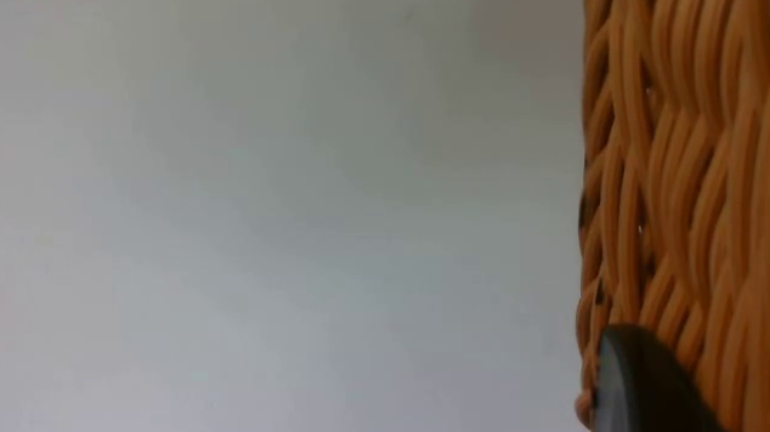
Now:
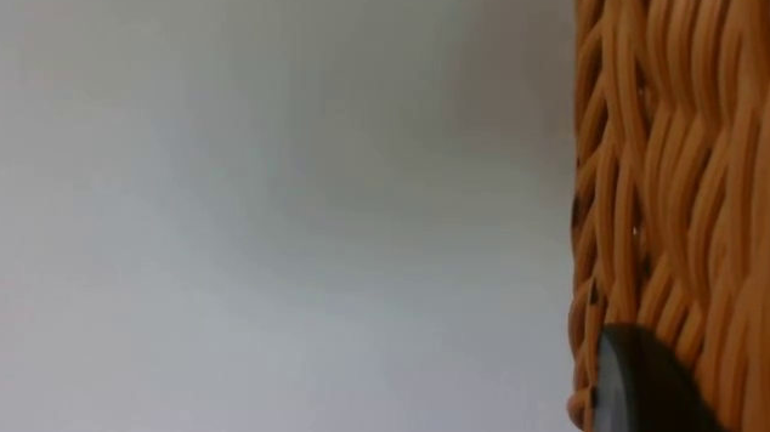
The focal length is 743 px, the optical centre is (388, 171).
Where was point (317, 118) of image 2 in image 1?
[294, 131]
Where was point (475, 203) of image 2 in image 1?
[427, 216]
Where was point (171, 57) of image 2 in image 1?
[173, 71]
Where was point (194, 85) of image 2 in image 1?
[191, 96]
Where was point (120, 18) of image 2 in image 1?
[133, 36]
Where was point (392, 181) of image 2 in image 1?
[356, 191]
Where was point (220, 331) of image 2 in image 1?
[198, 313]
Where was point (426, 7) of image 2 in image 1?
[392, 44]
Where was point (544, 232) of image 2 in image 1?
[487, 246]
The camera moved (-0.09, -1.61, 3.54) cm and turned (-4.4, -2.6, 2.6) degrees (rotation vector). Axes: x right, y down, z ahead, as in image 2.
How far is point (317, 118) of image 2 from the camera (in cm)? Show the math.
In image 1: (294, 131)
Lens distortion: small
Without the rotation = (294, 131) rotated by (4.4, 2.6, -2.6) degrees = (325, 77)
Parallax in y = 77 - 118 = -41 px
Pixels from centre = 77 - 171 = -94 px
Depth = (focal length · move down - pixels from centre · move ahead) / parallax = (743 · (-1.61) - (-94) · 3.54) / (-41) = (-1196.23 - (-332.76)) / (-41) = -863.47 / (-41) = 21.1 cm
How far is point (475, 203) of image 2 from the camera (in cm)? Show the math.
In image 1: (427, 216)
Lens distortion: small
Without the rotation = (427, 216) rotated by (4.4, 2.6, -2.6) degrees = (462, 156)
Parallax in y = 156 - 203 = -47 px
Pixels from centre = 156 - 171 = -15 px
Depth = (focal length · move down - pixels from centre · move ahead) / parallax = (743 · (-1.61) - (-15) · 3.54) / (-47) = (-1196.23 - (-53.1)) / (-47) = -1143.13 / (-47) = 24.3 cm
